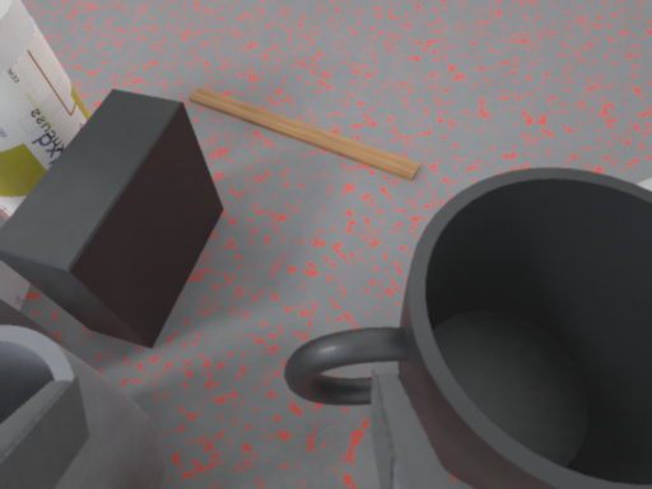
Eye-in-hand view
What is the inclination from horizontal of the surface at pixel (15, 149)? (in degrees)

90 deg

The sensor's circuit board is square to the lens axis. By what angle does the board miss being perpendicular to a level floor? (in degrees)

58 deg

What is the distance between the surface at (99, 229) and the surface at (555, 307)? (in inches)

7.0 in

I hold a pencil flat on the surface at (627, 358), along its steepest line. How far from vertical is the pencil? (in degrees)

6 deg

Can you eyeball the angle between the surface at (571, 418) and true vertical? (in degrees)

90 deg

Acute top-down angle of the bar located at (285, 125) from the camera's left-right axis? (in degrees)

28 deg

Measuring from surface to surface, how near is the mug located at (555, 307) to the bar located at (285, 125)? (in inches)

2.9 in

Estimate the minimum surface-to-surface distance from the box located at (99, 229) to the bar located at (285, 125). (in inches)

2.4 in

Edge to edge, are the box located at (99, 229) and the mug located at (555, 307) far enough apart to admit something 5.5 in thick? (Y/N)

N

